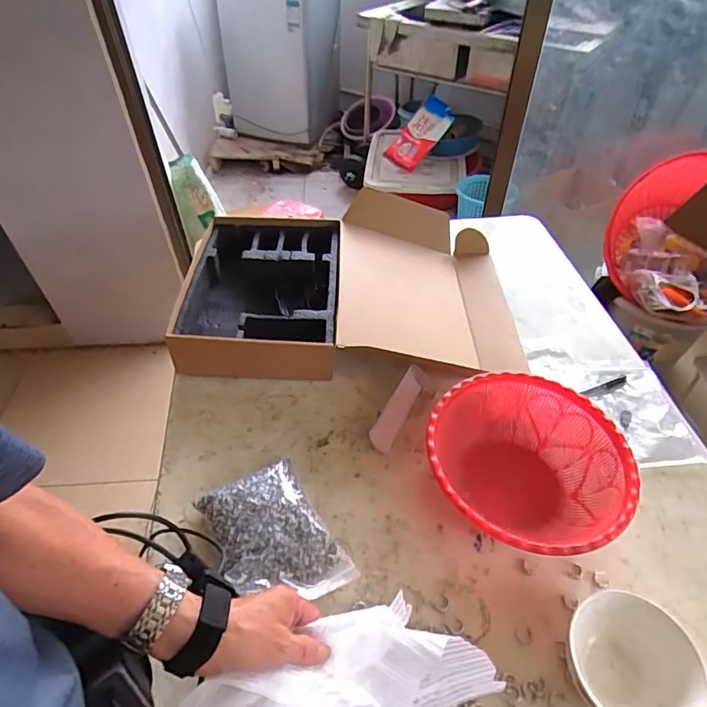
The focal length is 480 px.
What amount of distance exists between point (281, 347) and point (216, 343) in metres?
0.099

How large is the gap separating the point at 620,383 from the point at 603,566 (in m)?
0.321

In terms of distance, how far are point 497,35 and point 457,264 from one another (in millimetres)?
1584

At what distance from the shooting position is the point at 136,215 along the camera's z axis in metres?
1.469

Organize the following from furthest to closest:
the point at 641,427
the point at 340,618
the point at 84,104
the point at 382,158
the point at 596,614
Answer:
1. the point at 382,158
2. the point at 84,104
3. the point at 641,427
4. the point at 596,614
5. the point at 340,618

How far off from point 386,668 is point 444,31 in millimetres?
2243

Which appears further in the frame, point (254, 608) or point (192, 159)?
point (192, 159)

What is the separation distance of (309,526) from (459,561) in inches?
7.57

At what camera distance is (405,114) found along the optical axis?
248.9 cm

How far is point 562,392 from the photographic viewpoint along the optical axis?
26.27 inches

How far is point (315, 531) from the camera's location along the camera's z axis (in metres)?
0.581

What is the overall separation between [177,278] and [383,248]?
94.1 centimetres

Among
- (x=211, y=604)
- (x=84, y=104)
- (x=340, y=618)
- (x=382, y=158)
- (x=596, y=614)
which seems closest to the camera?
(x=211, y=604)

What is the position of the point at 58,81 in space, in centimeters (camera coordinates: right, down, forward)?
(-74.7, -68.9, 120.5)

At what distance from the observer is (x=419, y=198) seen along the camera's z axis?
2.258 metres

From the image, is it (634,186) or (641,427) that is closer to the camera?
(641,427)

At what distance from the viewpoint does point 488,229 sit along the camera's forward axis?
1.072 m

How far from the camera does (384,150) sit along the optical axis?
2420mm

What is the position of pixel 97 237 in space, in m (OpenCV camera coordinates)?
(-0.812, -0.369, 1.511)

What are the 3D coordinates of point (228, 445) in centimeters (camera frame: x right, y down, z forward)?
(-18.2, 13.4, 69.1)

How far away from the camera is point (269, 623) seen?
38.7 centimetres

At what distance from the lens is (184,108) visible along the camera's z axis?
2483 millimetres

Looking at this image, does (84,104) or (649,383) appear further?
(84,104)
